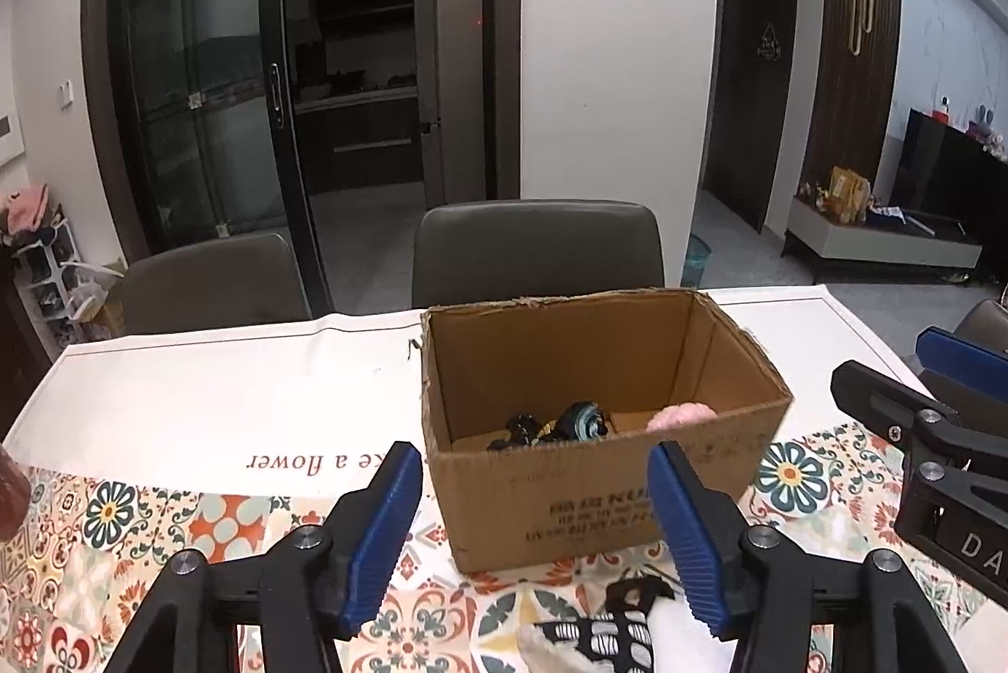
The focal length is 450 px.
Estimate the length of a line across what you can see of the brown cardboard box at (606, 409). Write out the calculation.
True size ≈ 20.1 cm
Endpoints: (595, 294), (620, 547)
Apparent size = √((620 − 595)² + (547 − 294)²) = 254 px
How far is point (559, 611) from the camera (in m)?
0.291
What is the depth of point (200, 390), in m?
0.464
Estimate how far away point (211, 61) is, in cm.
98.5
